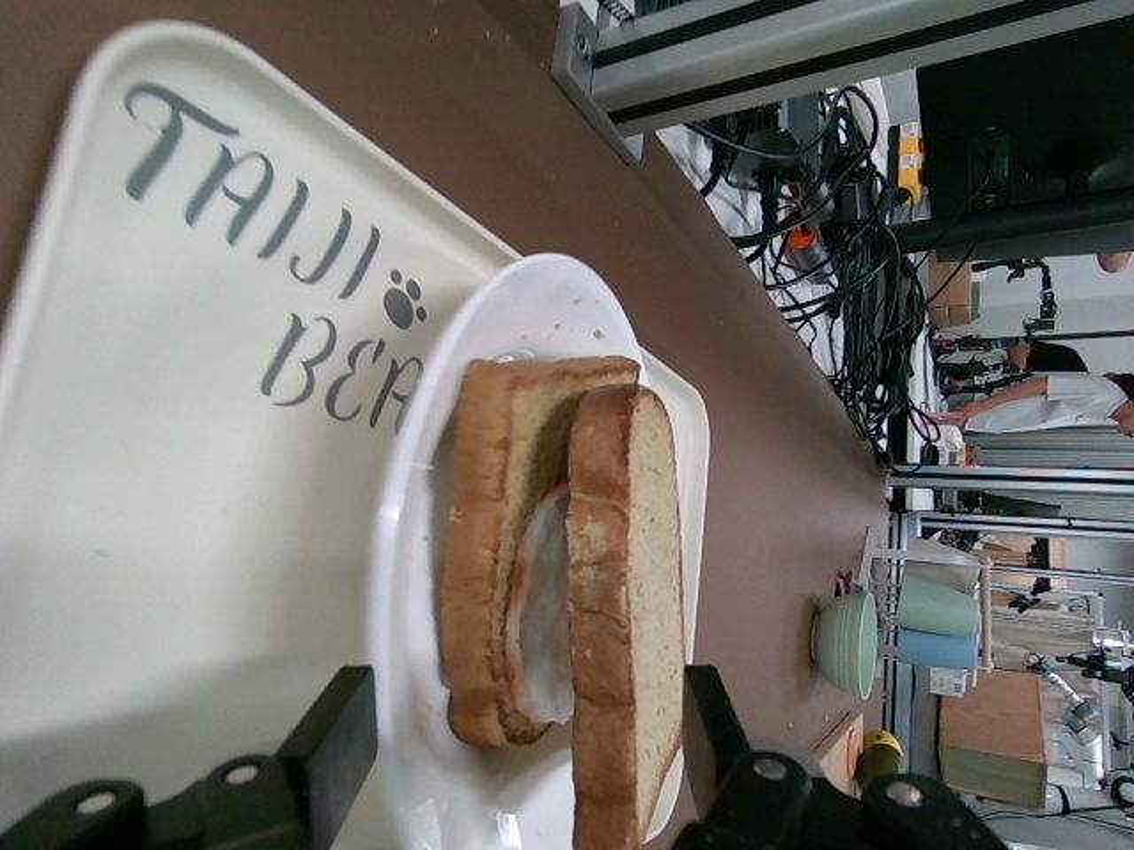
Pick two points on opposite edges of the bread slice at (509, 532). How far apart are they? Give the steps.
Actual size ≈ 11.5 cm
Edge pixels: (457, 736), (554, 362)
Apparent size = √((554 − 457)² + (736 − 362)²) = 386 px
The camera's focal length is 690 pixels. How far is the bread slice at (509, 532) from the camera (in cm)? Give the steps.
Depth = focal length × actual size / apparent size = 690 × 11.5 / 386 = 20.6 cm
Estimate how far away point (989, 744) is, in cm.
250.0
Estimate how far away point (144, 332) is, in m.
0.164
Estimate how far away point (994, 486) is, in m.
1.242
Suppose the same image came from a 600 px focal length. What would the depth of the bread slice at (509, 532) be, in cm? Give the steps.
Depth = focal length × actual size / apparent size = 600 × 11.5 / 386 = 17.9 cm
